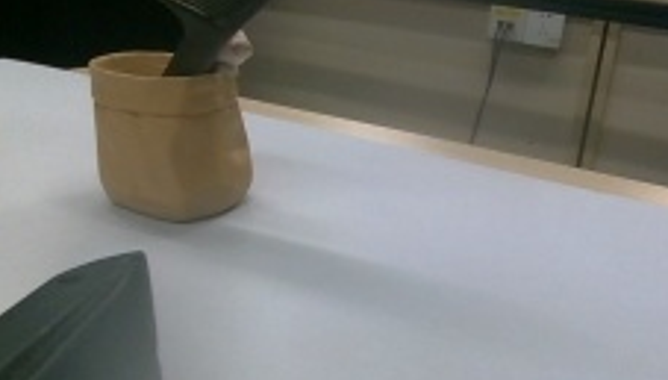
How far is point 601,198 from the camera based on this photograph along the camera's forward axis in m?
0.41

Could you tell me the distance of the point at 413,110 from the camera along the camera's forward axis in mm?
1663

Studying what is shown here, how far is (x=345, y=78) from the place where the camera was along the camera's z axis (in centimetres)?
173.0

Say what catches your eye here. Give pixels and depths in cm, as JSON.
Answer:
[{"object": "cup", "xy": [169, 139], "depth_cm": 34.1}]

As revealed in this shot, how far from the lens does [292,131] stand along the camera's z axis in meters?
0.52

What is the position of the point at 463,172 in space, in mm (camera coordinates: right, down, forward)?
(91, -12, 441)

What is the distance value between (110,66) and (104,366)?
1.080 feet

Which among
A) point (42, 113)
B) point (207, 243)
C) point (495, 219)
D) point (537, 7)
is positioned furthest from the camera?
point (537, 7)

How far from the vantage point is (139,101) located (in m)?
0.34

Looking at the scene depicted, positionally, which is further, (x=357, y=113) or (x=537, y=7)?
(x=357, y=113)

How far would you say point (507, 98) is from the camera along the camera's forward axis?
1.53 metres

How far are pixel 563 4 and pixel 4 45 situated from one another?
1.12 meters

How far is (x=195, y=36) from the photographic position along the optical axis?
330mm

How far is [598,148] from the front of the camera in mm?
1464

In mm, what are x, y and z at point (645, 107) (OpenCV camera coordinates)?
(704, -187, 1381)

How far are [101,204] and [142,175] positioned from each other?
1.73 inches

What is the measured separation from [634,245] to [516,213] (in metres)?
0.07

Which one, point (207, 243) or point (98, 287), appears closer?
point (98, 287)
